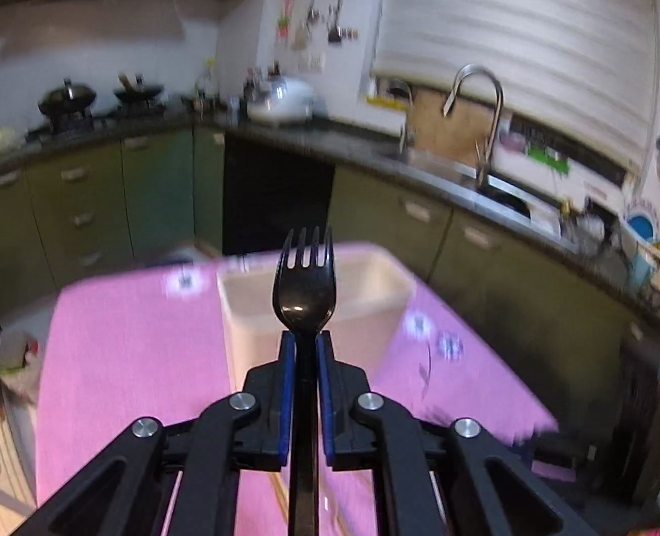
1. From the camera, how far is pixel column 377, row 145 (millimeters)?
1220 millimeters
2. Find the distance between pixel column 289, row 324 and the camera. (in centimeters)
12.9 centimeters
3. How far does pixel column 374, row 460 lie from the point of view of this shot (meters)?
0.068 meters
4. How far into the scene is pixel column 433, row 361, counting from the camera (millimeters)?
391 millimeters
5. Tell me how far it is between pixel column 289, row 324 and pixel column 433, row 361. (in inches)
12.7 inches
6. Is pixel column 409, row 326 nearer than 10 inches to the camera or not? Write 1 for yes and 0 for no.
0
